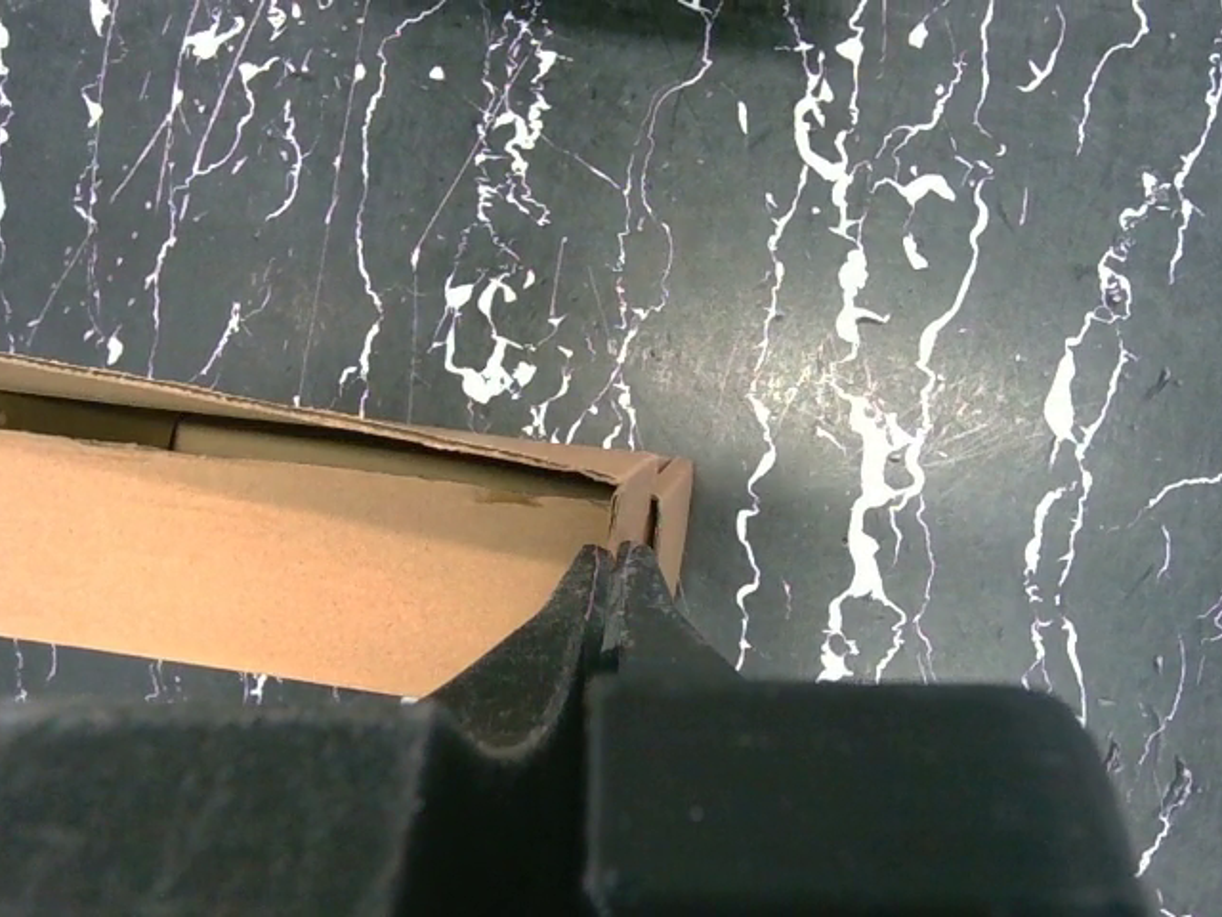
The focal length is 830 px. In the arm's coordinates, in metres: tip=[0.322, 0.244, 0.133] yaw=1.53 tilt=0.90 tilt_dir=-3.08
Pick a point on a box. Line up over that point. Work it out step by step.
Box: pixel (140, 516)
Going straight down, the gripper lands at: (672, 530)
Error right in the picture ≈ -0.111 m
Error up in the picture ≈ 0.007 m
Picture right, in the arm's axes = (cos(yaw), sin(yaw)) = (cos(1.53), sin(1.53)) = (0.041, 0.999)
Picture up, in the arm's axes = (-sin(yaw), cos(yaw)) = (-0.999, 0.041)
Move = error right * picture right + error up * picture up = -0.111 * (0.041, 0.999) + 0.007 * (-0.999, 0.041) = (-0.012, -0.111) m
Goal = tip + move = (0.322, 0.244) + (-0.012, -0.111) = (0.310, 0.133) m
Distance to move = sqrt((-0.012)^2 + (-0.111)^2) = 0.112 m
Lined up already (within 0.02 m)? 0.112 >= 0.02, so no
